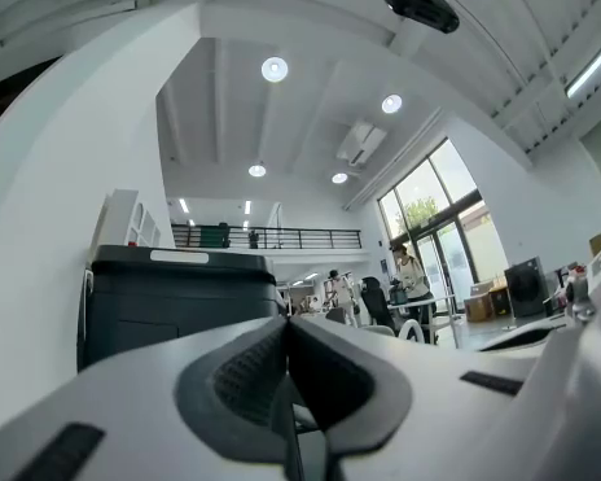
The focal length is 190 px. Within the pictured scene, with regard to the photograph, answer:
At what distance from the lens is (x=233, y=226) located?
5711 millimetres

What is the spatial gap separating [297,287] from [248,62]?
19.476ft

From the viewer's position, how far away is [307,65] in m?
3.129

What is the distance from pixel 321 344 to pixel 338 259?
19.980ft

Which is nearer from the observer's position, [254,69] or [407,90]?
[254,69]

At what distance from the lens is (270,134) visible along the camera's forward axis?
15.375 ft

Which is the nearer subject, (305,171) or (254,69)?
(254,69)

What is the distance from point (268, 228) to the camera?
19.280 feet

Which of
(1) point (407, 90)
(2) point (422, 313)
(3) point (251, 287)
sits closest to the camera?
(3) point (251, 287)

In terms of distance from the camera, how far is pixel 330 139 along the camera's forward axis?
16.268 ft

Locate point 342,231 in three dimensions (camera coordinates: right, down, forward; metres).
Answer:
(1.388, -0.291, 6.410)

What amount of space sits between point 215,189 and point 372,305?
16.760 ft

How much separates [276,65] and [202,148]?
3.381 meters

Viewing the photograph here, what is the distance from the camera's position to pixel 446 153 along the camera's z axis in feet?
13.061

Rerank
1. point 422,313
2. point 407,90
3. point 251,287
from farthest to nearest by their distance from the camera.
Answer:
point 407,90
point 422,313
point 251,287

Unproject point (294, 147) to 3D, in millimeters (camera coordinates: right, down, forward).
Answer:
(-138, -2634, 5152)

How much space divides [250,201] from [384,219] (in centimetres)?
430.0

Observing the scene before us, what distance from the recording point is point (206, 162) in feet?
17.532

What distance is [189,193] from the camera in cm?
508.8

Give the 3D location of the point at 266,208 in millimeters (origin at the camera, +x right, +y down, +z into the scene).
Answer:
(-1075, -1017, 6005)

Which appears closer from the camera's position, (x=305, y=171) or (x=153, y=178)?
(x=153, y=178)

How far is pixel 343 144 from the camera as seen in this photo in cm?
499.5
